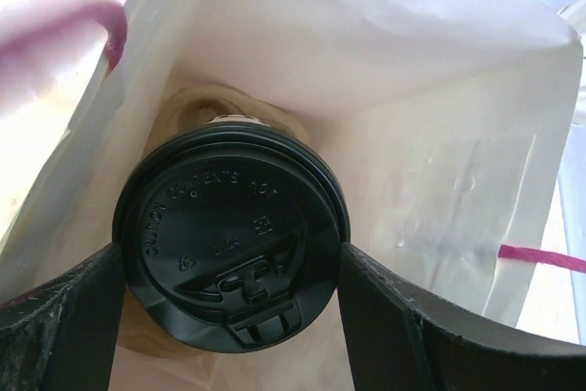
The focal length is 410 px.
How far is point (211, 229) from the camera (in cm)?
14.1
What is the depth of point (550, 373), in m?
0.047
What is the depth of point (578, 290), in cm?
63.5
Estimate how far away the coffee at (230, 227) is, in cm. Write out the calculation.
Actual span ≈ 8.4 cm
Edge pixels: (200, 127), (267, 346)
Apparent span = sqrt((267 - 200)^2 + (346 - 127)^2) = 229 px
Depth = focal length * actual span / apparent span = 410 * 8.4 / 229 = 15.0 cm
